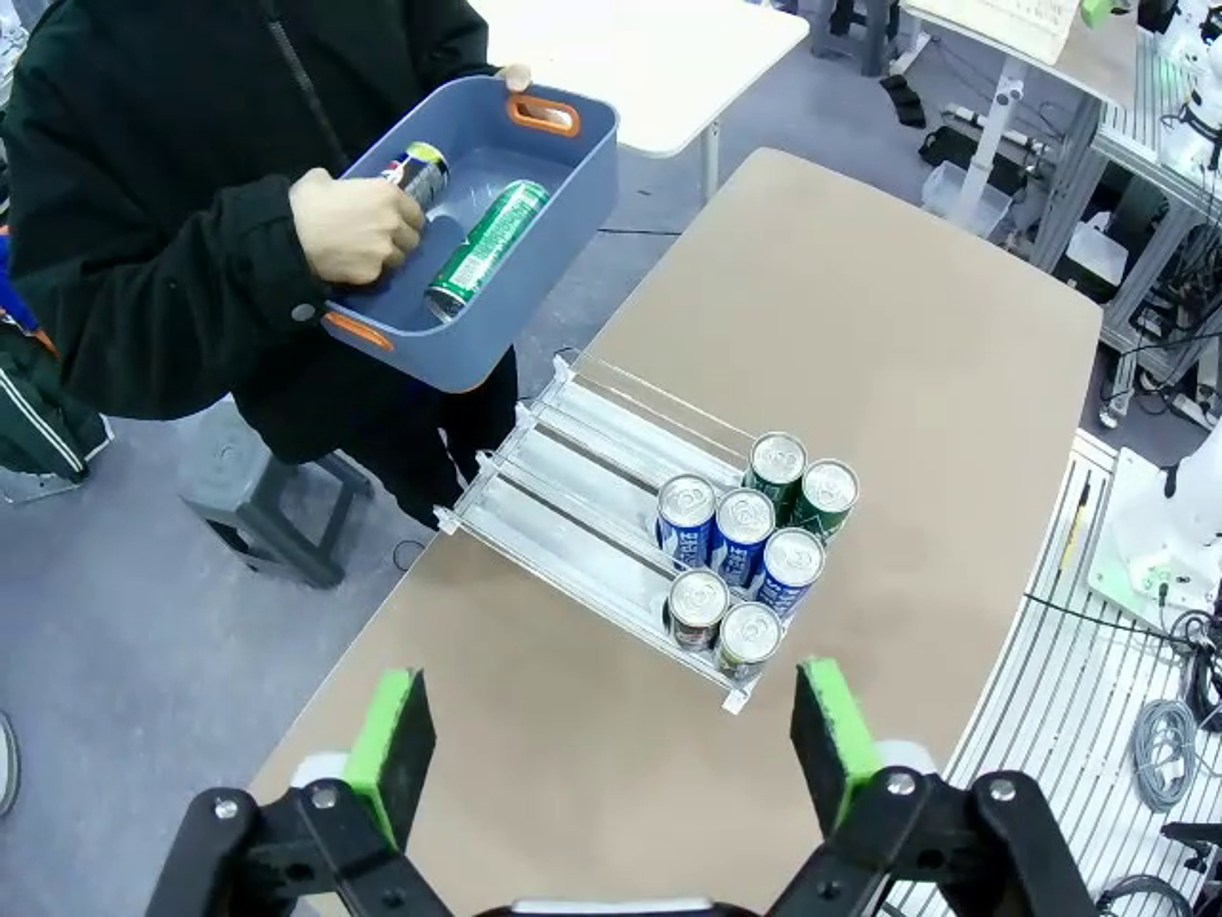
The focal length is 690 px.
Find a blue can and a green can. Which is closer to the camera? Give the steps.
Blue can: pixel (684, 497), depth ≈ 59.4 cm
Green can: pixel (503, 224), depth ≈ 52.7 cm
Depths: 52.7 < 59.4
Answer: green can
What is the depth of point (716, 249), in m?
0.897
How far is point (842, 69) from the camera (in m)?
2.553
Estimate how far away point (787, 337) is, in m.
0.826
